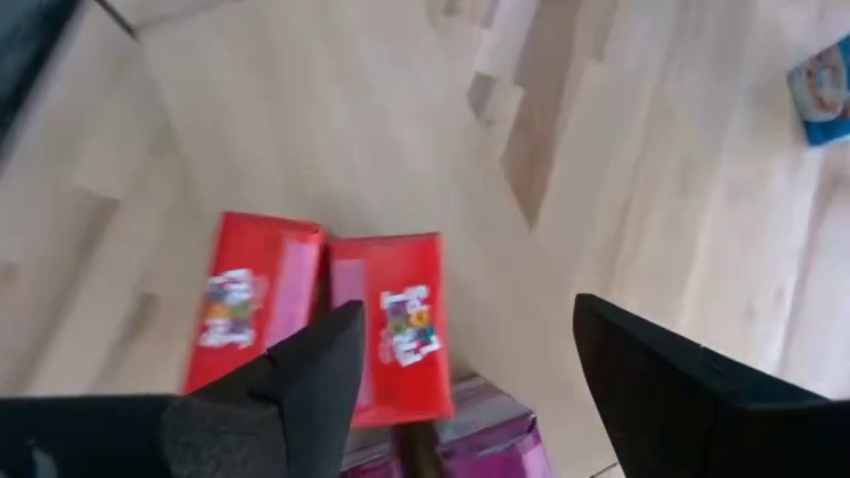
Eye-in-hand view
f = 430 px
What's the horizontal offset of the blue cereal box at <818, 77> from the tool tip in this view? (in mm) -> 312 millimeters to the right.
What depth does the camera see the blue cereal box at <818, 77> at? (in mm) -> Roughly 358 millimeters.
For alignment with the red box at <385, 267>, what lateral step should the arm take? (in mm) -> 29 millimeters to the left.
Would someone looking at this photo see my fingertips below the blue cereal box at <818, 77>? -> Yes.
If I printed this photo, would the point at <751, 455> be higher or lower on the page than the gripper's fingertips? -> Lower.
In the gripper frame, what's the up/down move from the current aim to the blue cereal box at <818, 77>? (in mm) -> 57 millimeters up.
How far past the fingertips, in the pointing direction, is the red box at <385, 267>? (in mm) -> Roughly 55 millimeters.
